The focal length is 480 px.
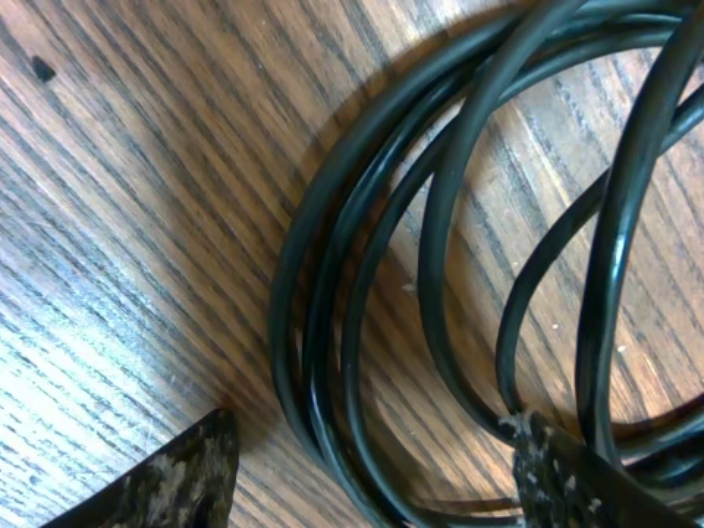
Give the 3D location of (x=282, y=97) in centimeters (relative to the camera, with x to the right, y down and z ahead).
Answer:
(-1.1, -2.7, 7.7)

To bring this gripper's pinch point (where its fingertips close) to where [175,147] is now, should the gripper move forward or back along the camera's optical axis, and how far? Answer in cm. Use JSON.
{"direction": "back", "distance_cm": 1.7}

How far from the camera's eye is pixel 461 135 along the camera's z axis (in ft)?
0.246

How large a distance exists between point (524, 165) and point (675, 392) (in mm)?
74

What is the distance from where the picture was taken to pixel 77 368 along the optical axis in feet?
0.290

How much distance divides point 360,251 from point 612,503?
0.054m

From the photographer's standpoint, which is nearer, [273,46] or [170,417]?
[273,46]

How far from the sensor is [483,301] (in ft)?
0.314

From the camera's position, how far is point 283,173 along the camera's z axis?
0.267 feet

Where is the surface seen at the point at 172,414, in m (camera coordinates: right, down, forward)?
(-0.035, 0.029, 0.094)

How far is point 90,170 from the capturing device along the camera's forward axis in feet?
0.253

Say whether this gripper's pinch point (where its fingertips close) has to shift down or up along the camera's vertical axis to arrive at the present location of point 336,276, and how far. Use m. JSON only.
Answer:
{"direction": "up", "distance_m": 0.032}

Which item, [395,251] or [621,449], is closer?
[395,251]

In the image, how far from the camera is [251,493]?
104mm

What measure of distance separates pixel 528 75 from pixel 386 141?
0.086ft

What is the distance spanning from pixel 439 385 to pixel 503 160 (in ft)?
0.158

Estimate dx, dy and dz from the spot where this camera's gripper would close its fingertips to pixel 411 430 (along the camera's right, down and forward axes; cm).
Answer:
(0.9, 0.3, 0.9)

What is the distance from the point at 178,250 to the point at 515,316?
6.5 cm

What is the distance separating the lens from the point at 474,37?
0.244 feet

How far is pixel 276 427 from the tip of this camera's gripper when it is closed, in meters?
0.020

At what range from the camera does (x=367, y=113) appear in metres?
0.078

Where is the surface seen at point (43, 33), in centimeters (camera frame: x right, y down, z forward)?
(-4.4, -3.3, 7.0)

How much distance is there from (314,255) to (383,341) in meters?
0.023

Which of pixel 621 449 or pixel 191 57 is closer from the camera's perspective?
pixel 191 57

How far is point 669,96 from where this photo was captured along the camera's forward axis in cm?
5.8
